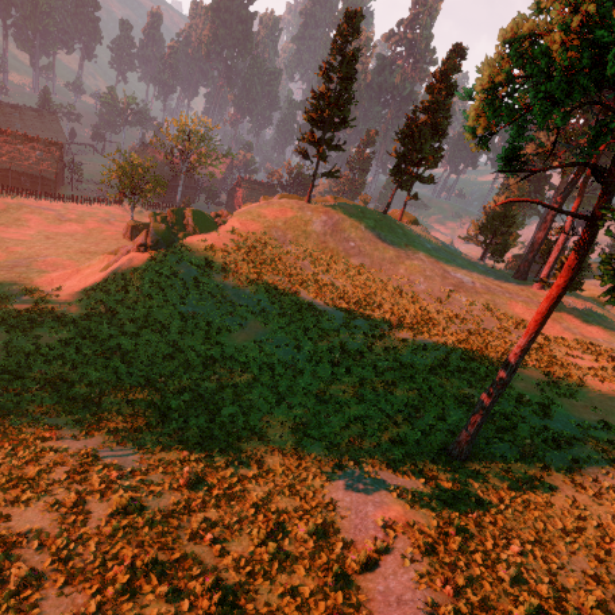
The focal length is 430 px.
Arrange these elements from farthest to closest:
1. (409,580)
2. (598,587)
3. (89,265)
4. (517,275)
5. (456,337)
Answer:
1. (517,275)
2. (89,265)
3. (456,337)
4. (598,587)
5. (409,580)

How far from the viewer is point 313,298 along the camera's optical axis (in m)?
31.7

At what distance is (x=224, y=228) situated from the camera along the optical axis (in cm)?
3866

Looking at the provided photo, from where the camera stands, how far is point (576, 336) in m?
34.7

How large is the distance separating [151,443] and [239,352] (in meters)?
8.61

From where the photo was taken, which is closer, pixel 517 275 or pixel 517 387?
pixel 517 387

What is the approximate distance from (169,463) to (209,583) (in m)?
6.59

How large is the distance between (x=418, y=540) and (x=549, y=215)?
4348cm

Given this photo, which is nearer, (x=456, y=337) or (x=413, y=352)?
(x=413, y=352)

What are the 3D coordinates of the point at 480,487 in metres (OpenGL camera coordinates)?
(6.54, -6.85, -16.09)

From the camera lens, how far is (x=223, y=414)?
20.0 m

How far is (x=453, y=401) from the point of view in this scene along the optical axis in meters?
21.2

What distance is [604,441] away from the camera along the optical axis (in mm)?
18892

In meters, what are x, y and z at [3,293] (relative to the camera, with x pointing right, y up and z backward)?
(-23.27, 1.01, -32.51)

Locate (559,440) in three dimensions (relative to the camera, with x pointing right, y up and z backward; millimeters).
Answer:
(10997, -5866, -18859)

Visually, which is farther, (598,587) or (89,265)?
(89,265)

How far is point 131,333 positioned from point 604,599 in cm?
2436

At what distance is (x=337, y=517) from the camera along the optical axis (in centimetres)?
1343

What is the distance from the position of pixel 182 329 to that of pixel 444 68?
35788mm

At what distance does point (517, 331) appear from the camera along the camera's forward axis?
3401cm

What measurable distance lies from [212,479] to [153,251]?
22328mm

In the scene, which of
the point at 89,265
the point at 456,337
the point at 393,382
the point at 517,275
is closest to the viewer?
the point at 393,382

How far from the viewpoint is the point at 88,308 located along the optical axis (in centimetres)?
2863
